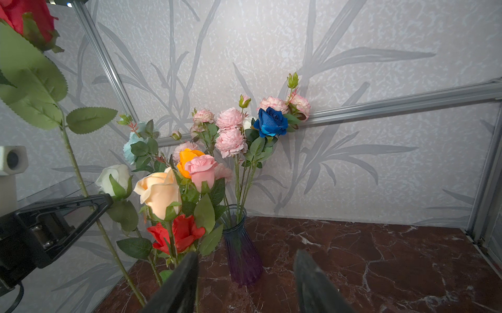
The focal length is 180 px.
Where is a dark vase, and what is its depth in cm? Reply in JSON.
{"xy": [243, 257], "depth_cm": 51.2}
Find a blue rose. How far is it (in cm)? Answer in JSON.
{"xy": [271, 124], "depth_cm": 36.7}
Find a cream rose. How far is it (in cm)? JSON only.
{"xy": [157, 189], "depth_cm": 19.9}
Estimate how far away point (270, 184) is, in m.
0.748
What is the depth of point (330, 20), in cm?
45.7
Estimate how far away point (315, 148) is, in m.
0.615
